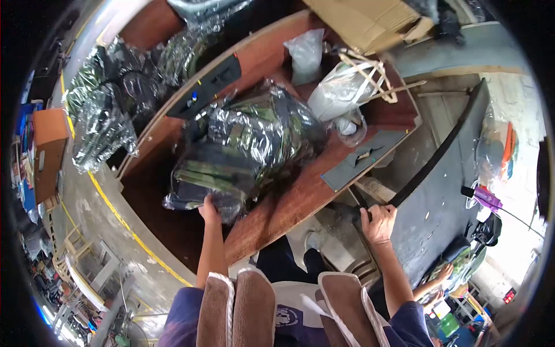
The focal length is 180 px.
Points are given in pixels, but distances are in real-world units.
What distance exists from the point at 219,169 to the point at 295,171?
0.468m

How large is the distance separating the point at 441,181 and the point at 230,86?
3.120 ft

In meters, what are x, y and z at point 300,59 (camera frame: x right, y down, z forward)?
(0.095, -0.575, 0.692)

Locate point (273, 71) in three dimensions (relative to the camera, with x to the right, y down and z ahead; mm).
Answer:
(-38, -617, 857)

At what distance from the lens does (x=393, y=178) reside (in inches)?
51.93

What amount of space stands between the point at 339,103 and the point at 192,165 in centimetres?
72.0

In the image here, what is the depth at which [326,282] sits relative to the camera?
0.766ft

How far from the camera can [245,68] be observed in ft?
2.038

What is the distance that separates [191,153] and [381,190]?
862mm

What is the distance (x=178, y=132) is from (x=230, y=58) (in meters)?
0.475

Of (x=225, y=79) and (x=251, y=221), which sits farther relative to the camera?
(x=251, y=221)

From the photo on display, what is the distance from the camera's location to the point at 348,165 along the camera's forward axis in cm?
68.2

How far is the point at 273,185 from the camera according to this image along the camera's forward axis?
104.5 cm

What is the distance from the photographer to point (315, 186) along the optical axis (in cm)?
76.6

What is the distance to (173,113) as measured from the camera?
1.732 ft

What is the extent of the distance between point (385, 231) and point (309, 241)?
0.972 m

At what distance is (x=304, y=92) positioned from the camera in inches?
42.38

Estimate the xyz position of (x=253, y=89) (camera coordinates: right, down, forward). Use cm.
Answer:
(-15.6, -52.1, 90.4)

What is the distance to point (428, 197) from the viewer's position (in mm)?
463
